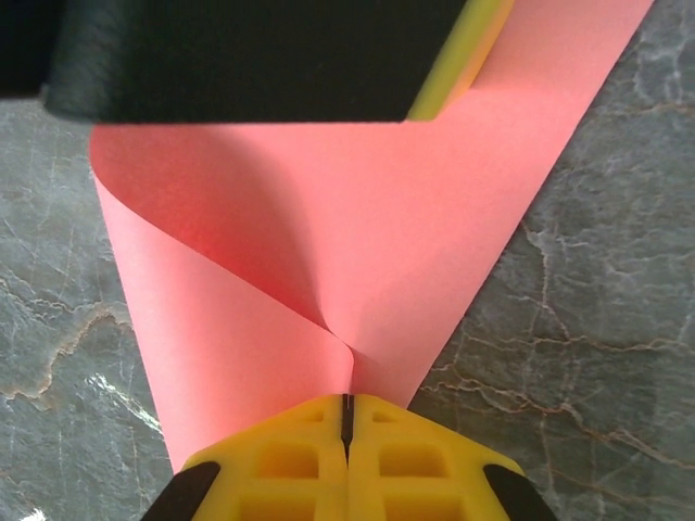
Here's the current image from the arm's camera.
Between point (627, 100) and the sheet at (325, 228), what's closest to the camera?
Point (627, 100)
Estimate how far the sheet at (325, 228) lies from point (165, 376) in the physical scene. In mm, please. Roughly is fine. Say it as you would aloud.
Fifty-seven millimetres
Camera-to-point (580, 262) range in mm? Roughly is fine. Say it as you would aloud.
Seventy-nine millimetres
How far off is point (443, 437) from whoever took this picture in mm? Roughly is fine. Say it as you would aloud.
Seventy-one millimetres
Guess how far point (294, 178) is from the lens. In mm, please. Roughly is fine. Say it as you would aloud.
Ninety-six millimetres
